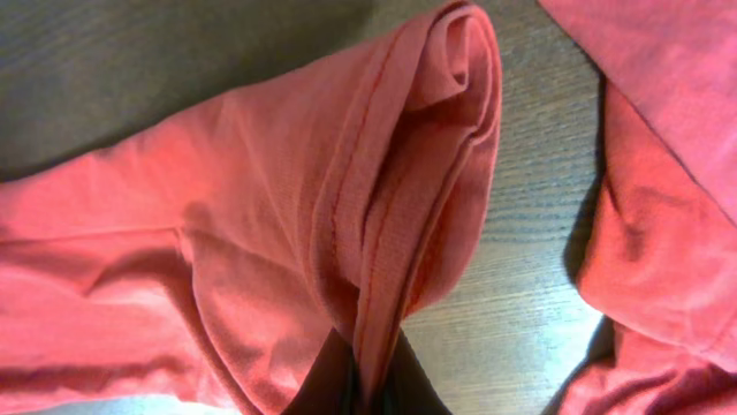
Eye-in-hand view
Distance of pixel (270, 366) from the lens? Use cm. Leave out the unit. 20.5
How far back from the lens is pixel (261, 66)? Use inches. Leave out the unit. 7.5
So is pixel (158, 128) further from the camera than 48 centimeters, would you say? No
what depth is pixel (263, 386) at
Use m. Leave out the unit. 0.207
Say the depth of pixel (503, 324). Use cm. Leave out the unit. 19.2
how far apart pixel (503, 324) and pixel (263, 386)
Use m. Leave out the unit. 0.135
